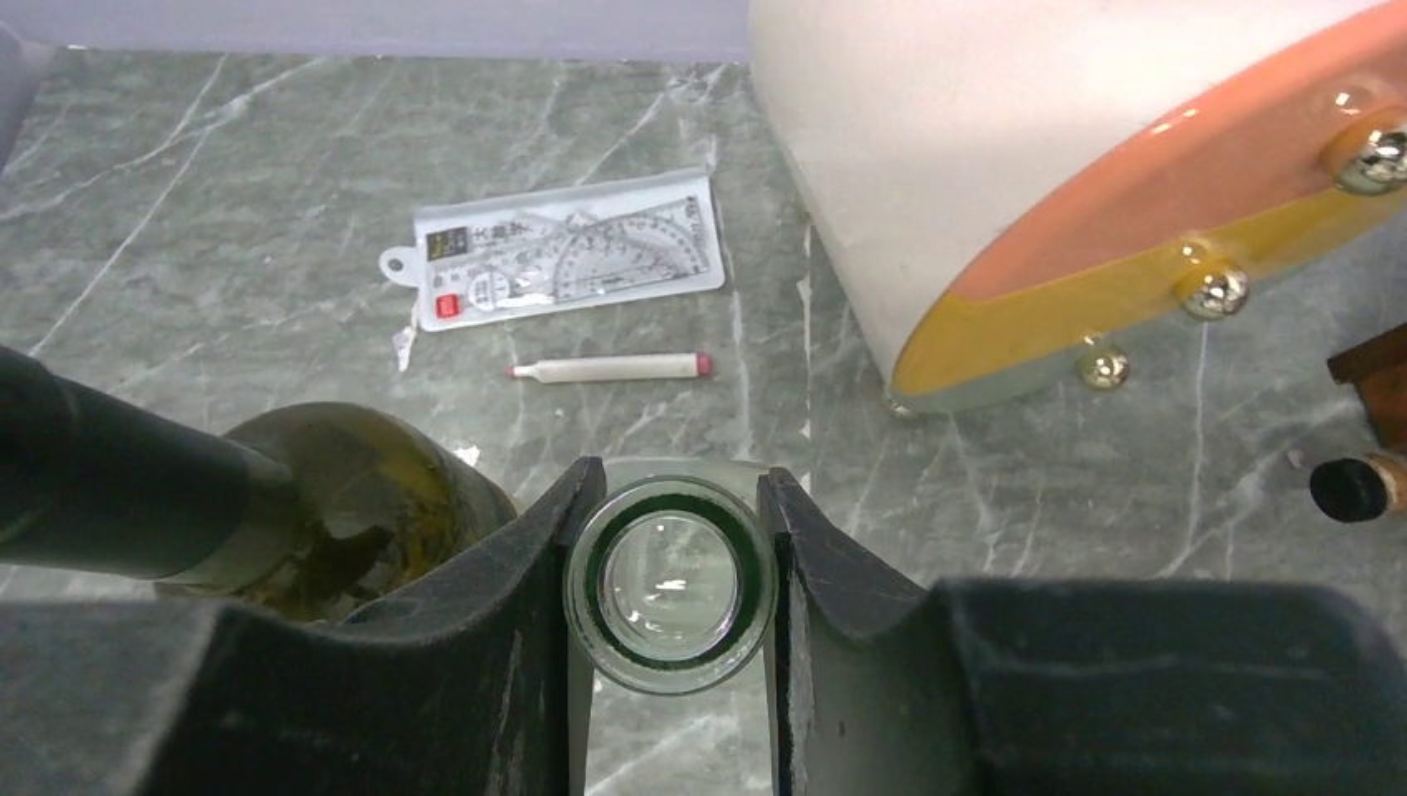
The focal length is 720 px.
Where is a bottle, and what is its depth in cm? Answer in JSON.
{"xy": [1356, 485], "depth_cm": 31.6}
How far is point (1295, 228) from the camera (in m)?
0.248
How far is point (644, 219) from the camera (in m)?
0.427
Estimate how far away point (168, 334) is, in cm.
40.9
